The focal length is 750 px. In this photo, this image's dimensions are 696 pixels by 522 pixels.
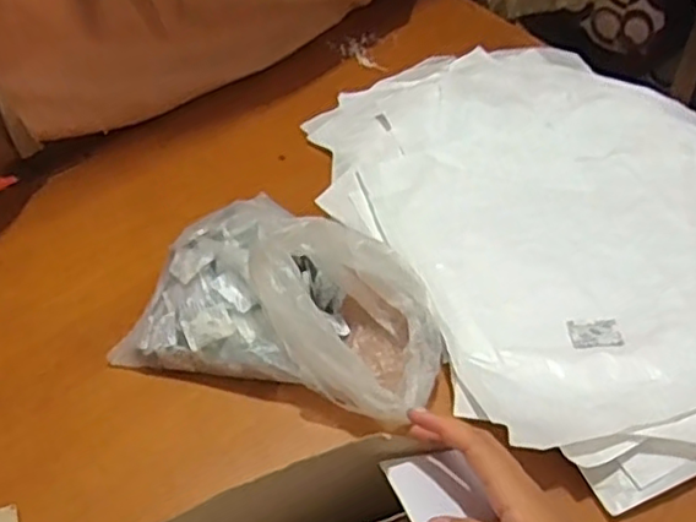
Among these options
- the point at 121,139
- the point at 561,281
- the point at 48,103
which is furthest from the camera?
the point at 121,139

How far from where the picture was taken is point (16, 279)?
726 mm

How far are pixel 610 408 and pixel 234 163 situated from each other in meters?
0.463

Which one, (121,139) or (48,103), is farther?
(121,139)

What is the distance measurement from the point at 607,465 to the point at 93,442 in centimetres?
41.5

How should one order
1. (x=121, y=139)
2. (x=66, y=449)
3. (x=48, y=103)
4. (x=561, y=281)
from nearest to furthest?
(x=66, y=449), (x=561, y=281), (x=48, y=103), (x=121, y=139)

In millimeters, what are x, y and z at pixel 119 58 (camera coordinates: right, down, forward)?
(-246, -217, 808)

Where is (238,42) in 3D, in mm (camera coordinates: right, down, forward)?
(-127, -251, 880)

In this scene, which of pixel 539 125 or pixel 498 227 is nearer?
pixel 498 227

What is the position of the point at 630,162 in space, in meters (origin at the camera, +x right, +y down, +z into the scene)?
(0.277, -0.096, 0.778)

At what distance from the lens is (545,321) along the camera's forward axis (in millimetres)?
662

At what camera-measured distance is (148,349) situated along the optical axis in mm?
640

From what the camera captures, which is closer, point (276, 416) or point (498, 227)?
point (276, 416)

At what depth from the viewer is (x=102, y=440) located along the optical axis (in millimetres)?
620

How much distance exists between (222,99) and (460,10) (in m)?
0.325

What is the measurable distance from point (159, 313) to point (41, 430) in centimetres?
14.4

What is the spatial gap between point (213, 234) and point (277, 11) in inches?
13.76

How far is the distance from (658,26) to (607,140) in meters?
1.219

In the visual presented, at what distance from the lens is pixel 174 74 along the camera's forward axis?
85.5cm

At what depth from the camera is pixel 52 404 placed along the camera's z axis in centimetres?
64.1

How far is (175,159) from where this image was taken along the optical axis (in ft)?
2.761

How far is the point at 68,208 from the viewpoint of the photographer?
789 mm

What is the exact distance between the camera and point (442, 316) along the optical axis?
66.4 centimetres
